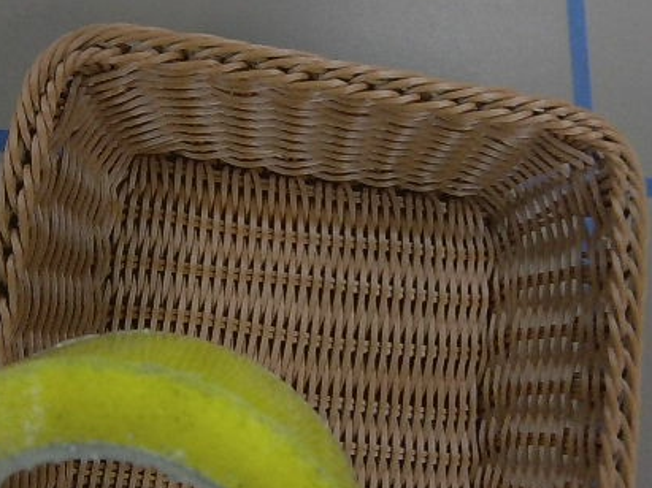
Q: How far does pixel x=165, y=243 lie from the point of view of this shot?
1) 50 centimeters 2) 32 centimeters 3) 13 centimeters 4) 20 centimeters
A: 2
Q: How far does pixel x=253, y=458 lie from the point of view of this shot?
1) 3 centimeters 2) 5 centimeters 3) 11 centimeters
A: 3
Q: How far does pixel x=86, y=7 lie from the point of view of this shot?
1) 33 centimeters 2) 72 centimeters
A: 1
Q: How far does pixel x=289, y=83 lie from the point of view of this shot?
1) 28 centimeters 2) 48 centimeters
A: 1
